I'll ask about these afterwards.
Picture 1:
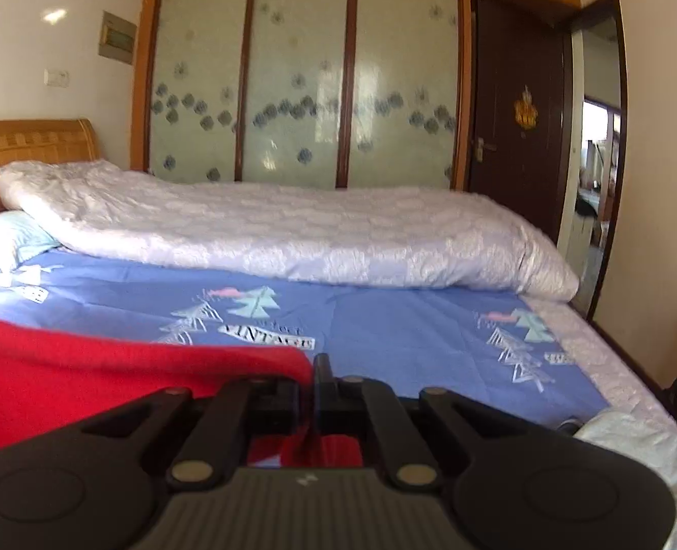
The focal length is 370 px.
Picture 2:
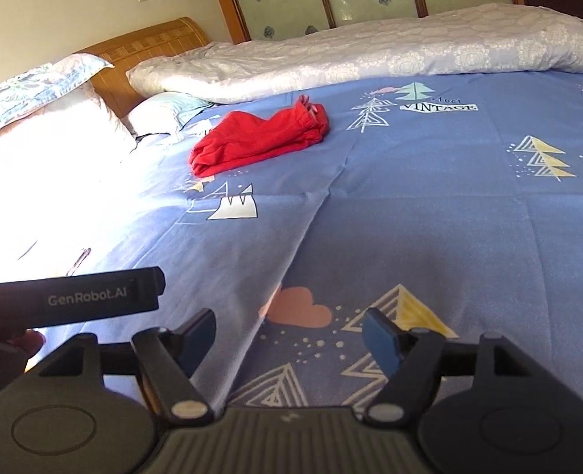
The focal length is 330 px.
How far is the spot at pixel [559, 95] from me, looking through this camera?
52 cm.
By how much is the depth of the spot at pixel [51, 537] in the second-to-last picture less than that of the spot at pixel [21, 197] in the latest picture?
65 cm.
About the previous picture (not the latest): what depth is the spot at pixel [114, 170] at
160 cm.
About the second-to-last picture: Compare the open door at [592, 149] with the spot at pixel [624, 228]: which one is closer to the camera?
The spot at pixel [624, 228].
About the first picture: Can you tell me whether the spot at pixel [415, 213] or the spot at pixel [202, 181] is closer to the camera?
The spot at pixel [415, 213].
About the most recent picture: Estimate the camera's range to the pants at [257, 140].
62 cm.
